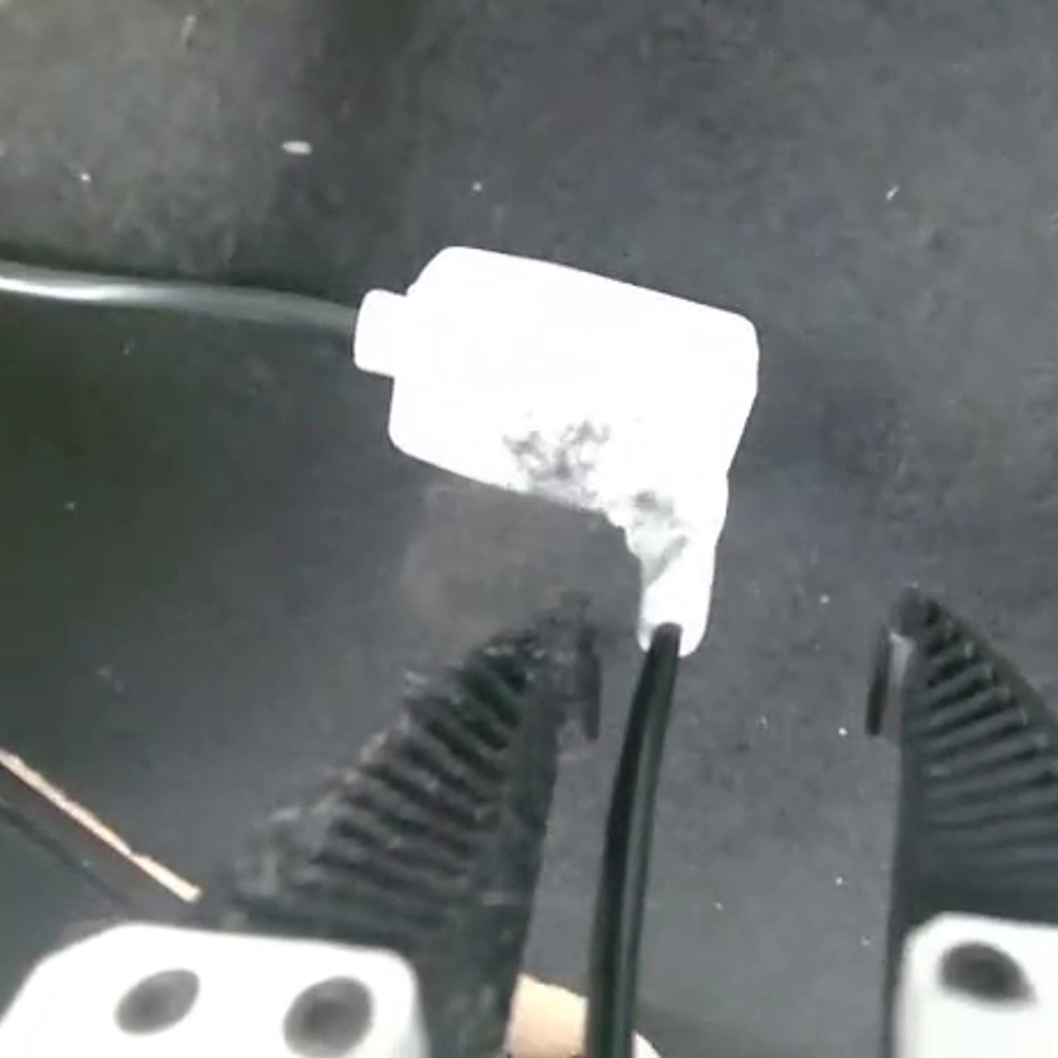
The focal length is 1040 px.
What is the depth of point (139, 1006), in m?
0.074
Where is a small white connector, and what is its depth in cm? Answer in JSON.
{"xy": [570, 388], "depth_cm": 15.7}
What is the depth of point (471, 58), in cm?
14.2
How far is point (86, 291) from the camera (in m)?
0.162
